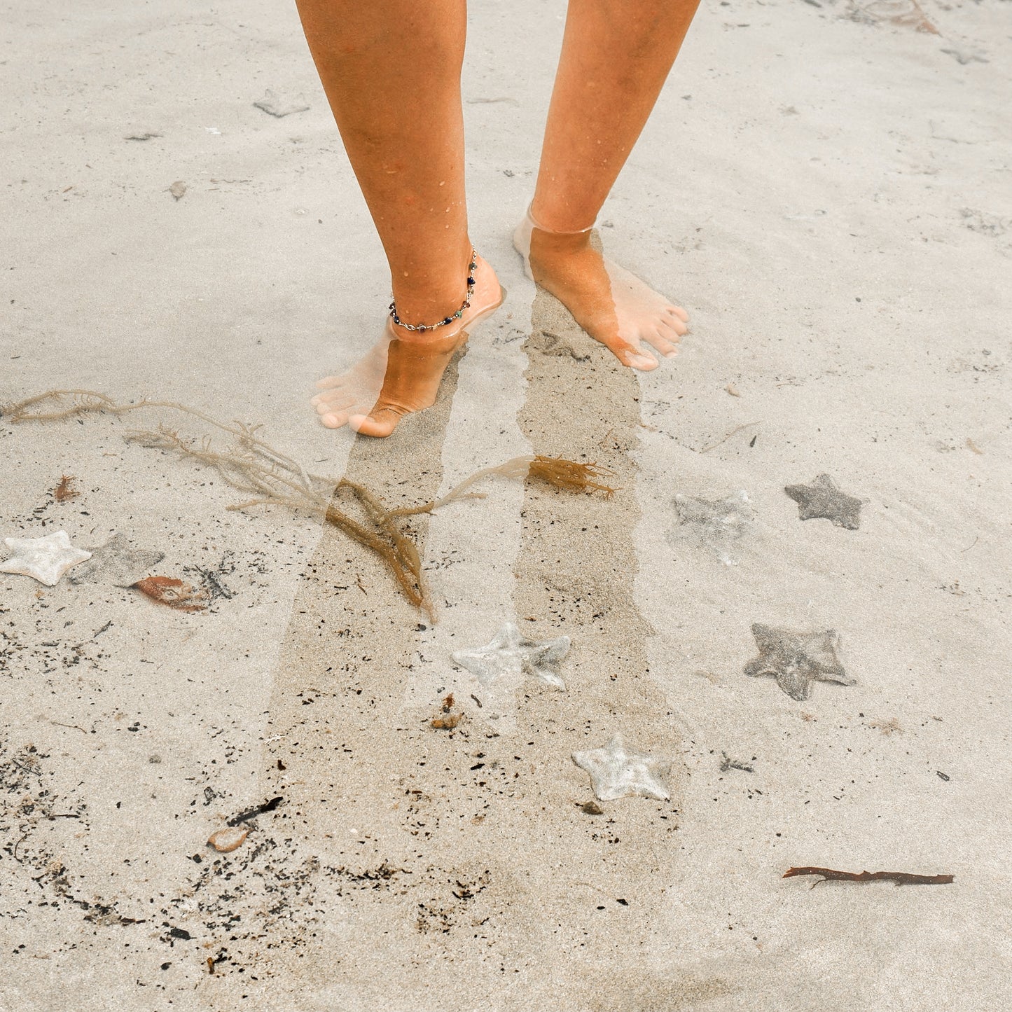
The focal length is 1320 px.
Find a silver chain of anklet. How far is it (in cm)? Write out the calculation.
Pixel: (449, 317)
Endpoints: (405, 329), (477, 266)
Size in pixels = sqrt((477 - 405)**2 + (329 - 266)**2) = 96 px
Physical size ~ 10.1 cm
Depth = focal length * physical size / size in pixels = 1320 * 10.1 / 96 = 138.9 cm
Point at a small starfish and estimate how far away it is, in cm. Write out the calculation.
Pixel: (515, 657)
Endpoints: (452, 657), (568, 652)
Size in pixels = sqrt((568 - 452)**2 + (657 - 652)**2) = 116 px
Physical size ~ 9.8 cm
Depth = focal length * physical size / size in pixels = 1320 * 9.8 / 116 = 111.5 cm
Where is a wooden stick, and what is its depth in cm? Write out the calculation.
Pixel: (870, 875)
Endpoints: (784, 873), (953, 879)
Size in pixels = sqrt((953 - 784)**2 + (879 - 873)**2) = 169 px
Physical size ~ 13.1 cm
Depth = focal length * physical size / size in pixels = 1320 * 13.1 / 169 = 102.3 cm
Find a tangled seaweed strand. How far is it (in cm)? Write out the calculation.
Pixel: (302, 486)
Endpoints: (3, 410), (605, 496)
Size in pixels = sqrt((605 - 3)**2 + (496 - 410)**2) = 608 px
Physical size ~ 58.3 cm
Depth = focal length * physical size / size in pixels = 1320 * 58.3 / 608 = 126.6 cm
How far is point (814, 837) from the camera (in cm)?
104.0
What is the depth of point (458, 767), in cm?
106.0
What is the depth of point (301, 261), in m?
1.554
